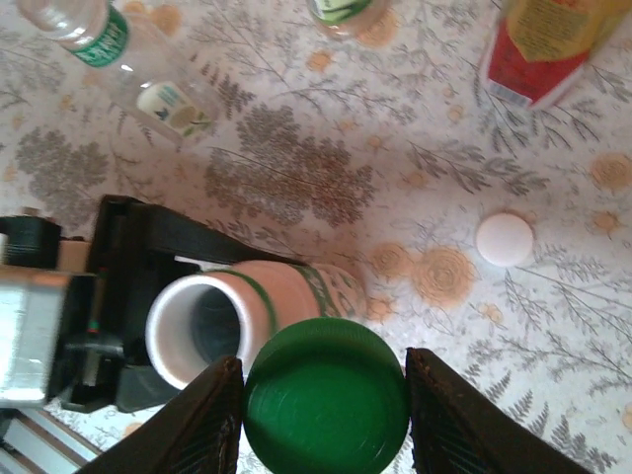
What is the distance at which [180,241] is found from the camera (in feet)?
0.585

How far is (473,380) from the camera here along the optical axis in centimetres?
27.7

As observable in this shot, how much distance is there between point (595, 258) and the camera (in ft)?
0.886

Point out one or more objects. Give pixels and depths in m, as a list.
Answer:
- dark green cap (326, 407): 0.086 m

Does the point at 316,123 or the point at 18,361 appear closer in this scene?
the point at 18,361

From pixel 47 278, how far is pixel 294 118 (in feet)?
0.848

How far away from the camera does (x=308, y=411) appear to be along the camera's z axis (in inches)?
3.40

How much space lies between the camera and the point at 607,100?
0.927ft

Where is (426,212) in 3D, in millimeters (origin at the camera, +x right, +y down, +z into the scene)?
(85, -22, 301)

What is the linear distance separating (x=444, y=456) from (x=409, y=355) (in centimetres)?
2.2

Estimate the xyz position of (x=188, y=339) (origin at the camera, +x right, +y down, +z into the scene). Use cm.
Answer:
(-4.3, 3.3, 12.7)

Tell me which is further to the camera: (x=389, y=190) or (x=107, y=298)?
(x=389, y=190)

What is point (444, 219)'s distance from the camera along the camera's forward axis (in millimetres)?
297

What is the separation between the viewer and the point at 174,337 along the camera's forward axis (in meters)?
0.123

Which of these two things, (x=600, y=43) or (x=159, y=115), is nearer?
(x=600, y=43)

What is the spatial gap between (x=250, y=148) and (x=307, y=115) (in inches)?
2.31

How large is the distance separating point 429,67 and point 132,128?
28.2 centimetres

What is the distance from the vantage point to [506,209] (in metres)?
0.288
